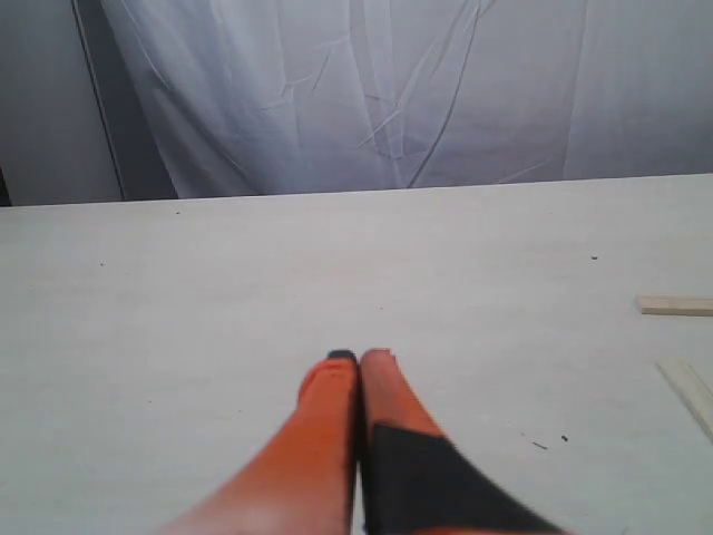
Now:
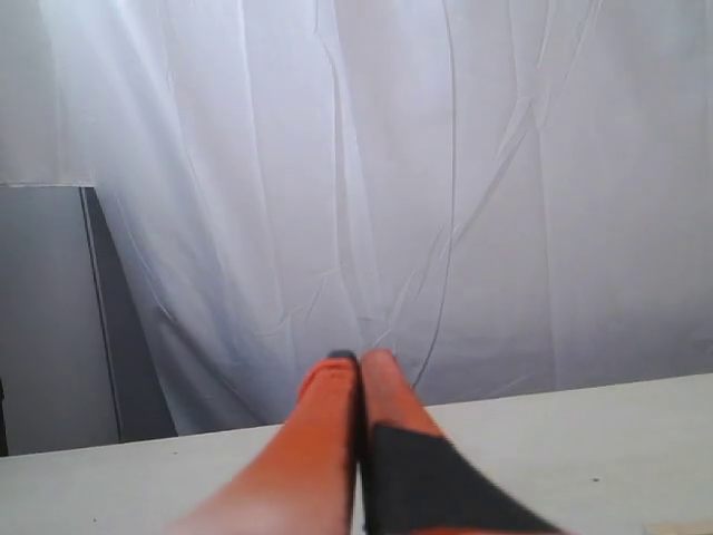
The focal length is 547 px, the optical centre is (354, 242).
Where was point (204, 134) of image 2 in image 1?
out of view
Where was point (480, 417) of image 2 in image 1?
[485, 199]
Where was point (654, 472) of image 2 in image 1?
[653, 253]
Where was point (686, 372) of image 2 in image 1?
[699, 171]
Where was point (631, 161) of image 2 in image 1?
out of view
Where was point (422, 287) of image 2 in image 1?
[439, 63]
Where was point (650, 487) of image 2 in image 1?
[647, 266]
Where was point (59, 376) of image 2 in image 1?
[55, 138]
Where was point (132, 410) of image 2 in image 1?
[134, 179]
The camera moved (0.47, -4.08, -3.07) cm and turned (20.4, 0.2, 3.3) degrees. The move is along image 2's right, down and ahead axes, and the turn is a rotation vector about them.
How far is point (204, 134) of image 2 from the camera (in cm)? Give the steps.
In image 1: out of view, so can't triangulate
Estimated depth ≈ 79.4 cm
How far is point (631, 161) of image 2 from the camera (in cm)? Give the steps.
In image 1: out of view, so can't triangulate
Estimated depth ≈ 81.0 cm
